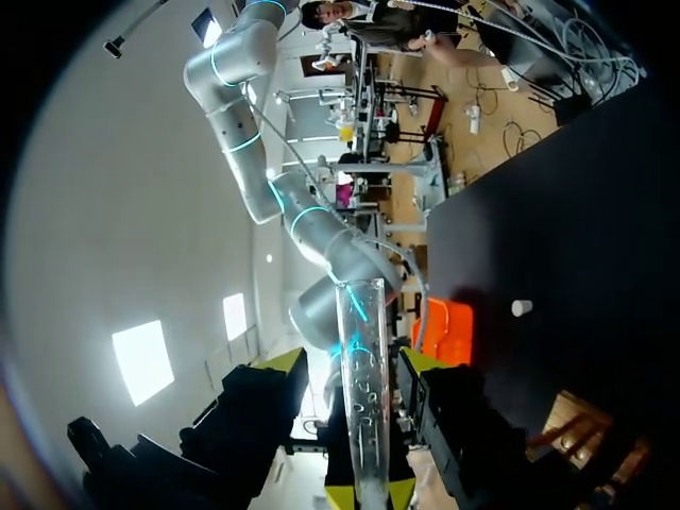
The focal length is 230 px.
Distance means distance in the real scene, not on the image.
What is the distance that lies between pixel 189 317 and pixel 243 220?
1998mm

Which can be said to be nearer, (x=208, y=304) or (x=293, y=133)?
(x=208, y=304)

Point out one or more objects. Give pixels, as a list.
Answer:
- test tube (361,319)

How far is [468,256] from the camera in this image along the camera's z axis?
42.2 cm

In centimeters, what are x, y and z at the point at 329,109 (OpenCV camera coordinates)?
(-56.8, -416.1, 494.8)

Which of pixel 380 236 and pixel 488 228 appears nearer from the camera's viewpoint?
pixel 488 228

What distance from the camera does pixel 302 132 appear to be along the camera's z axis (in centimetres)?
519.7

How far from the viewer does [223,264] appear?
8.983 ft

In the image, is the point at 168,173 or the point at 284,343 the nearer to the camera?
the point at 168,173

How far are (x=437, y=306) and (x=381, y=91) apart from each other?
2.017 m

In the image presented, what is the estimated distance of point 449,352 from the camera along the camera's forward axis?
0.377 meters

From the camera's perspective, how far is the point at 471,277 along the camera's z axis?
409 mm

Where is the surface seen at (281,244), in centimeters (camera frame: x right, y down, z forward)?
(-166.7, -50.7, 517.6)

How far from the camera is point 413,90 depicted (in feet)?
5.456

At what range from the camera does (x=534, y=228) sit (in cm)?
22.5

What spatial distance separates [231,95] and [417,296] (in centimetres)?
280.5

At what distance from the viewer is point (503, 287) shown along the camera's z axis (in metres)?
0.306

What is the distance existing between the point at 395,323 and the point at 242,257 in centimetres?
256.3
